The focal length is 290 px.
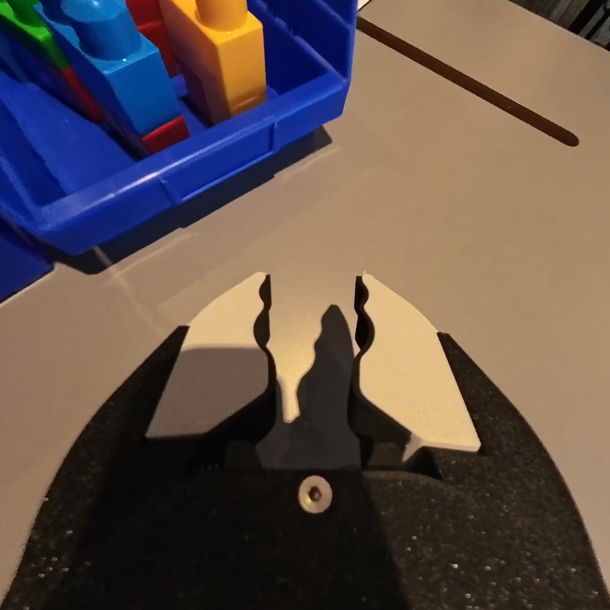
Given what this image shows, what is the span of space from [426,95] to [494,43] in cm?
12.6

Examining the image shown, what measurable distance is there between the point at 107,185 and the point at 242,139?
7.7 cm

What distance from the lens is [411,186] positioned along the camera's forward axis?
22.8 cm

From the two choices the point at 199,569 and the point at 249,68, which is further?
the point at 249,68

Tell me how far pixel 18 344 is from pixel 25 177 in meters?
0.10

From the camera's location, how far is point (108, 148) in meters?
0.21

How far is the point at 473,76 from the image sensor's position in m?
0.27

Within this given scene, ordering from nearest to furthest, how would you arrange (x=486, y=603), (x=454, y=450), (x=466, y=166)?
(x=486, y=603) → (x=454, y=450) → (x=466, y=166)

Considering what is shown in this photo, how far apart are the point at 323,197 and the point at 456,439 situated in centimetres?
19.5

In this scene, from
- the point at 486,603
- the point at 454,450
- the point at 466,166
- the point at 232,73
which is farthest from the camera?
the point at 466,166

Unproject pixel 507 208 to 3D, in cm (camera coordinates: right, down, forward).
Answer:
(16.9, -8.1, 22.9)

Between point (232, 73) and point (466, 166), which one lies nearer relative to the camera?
point (232, 73)

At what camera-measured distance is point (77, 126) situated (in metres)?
0.22

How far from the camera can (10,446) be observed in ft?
0.52

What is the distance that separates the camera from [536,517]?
50 mm

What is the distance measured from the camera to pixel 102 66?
5.56 inches

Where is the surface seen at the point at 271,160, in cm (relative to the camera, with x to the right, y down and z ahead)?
(-2.6, -11.6, 22.5)

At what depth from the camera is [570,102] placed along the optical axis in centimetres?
27.2

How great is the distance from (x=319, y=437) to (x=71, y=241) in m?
0.17

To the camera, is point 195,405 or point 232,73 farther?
point 232,73

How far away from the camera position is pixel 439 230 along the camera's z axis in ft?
0.71

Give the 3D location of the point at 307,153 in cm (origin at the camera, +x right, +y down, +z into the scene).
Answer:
(0.3, -12.5, 23.0)

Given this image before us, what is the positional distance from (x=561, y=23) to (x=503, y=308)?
2.68m
